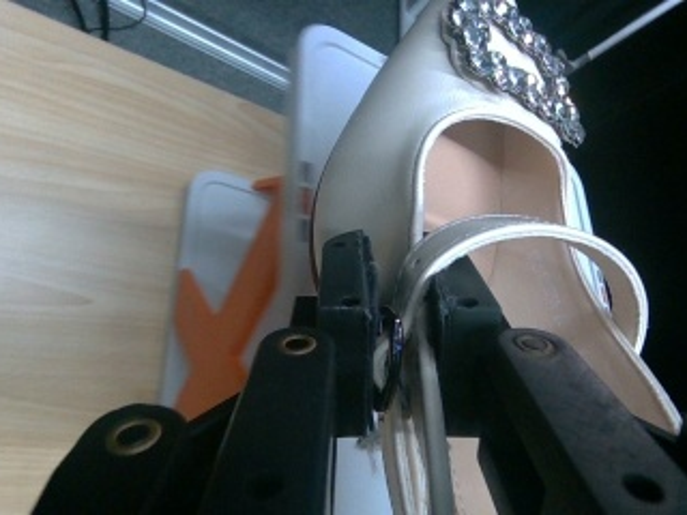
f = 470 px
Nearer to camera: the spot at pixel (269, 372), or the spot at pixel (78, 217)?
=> spot at pixel (269, 372)
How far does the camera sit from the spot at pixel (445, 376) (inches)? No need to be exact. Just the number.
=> 3
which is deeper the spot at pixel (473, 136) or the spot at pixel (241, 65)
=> spot at pixel (241, 65)
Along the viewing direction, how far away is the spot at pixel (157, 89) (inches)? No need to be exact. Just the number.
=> 14
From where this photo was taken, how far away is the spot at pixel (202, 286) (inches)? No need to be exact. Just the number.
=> 13
